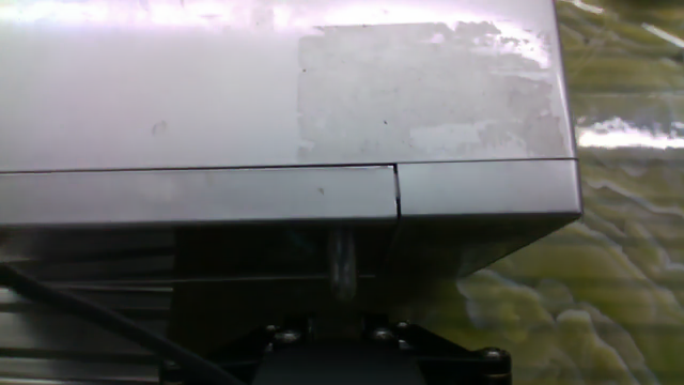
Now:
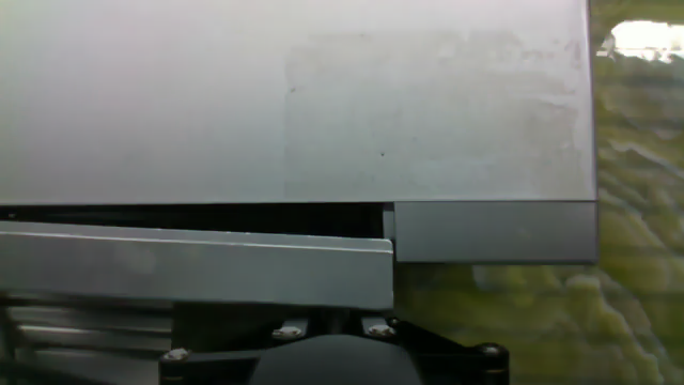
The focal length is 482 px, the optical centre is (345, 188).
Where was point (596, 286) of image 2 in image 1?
[587, 320]
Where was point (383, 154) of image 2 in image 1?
[384, 123]
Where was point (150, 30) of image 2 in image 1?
[178, 24]
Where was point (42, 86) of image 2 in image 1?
[76, 69]
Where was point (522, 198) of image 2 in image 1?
[510, 157]
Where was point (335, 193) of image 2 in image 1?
[342, 156]
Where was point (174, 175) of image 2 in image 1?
[194, 143]
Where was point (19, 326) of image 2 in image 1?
out of view
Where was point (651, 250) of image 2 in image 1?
[635, 283]
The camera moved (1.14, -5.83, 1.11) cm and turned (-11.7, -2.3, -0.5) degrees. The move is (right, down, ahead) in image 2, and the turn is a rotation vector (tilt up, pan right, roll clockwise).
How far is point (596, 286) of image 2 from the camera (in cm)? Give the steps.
Match in image 1: (587, 320)
Lens distortion: small
With the camera's turn undone = (587, 320) rotated by (11.7, 2.3, 0.5) degrees = (602, 222)
Shift in y = 222 − 286 = -64 px
Pixels from centre = 222 − 188 = 34 px
Depth = (focal length × move down − pixels from centre × move ahead) ÷ shift = (482 × (-5.83) − 34 × 1.11) ÷ (-64) = (-2810.06 − 37.74) ÷ (-64) = -2847.8 ÷ (-64) = 44.5 cm
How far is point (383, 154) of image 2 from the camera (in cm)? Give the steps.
Match in image 1: (384, 123)
Lens distortion: small
With the camera's turn undone = (384, 123) rotated by (11.7, 2.3, 0.5) degrees = (407, 18)
Shift in y = 18 − 154 = -136 px
Pixels from centre = 18 − 188 = -170 px
Depth = (focal length × move down − pixels from centre × move ahead) ÷ shift = (482 × (-5.83) − (-170) × 1.11) ÷ (-136) = (-2810.06 − (-188.7)) ÷ (-136) = -2621.36 ÷ (-136) = 19.3 cm
